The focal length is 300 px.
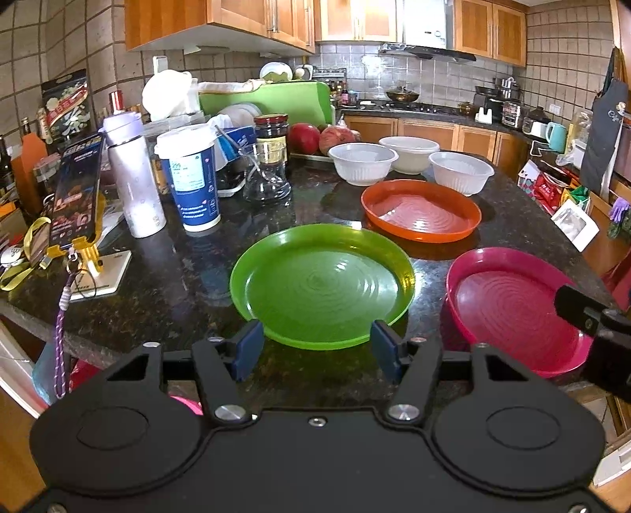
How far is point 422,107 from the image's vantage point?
8.441 feet

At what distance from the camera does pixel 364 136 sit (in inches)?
102.31

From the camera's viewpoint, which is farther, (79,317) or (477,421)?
(79,317)

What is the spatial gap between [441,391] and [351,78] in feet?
10.92

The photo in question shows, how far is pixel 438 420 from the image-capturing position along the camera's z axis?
0.05 metres

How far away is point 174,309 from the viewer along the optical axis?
29.1cm

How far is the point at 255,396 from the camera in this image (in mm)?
211

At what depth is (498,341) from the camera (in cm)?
23.2

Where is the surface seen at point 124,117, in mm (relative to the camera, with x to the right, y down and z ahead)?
(-279, -202, 322)

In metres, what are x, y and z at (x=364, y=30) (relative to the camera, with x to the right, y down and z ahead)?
(0.453, -2.189, 2.200)

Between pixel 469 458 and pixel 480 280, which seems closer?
pixel 469 458

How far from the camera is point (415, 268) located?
0.34 m

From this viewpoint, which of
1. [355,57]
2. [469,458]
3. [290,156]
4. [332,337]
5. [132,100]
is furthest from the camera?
[355,57]

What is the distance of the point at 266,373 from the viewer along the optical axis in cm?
22.9

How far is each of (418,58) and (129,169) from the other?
128.00 inches

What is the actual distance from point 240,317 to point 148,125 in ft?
1.50

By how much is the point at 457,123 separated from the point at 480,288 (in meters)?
2.69
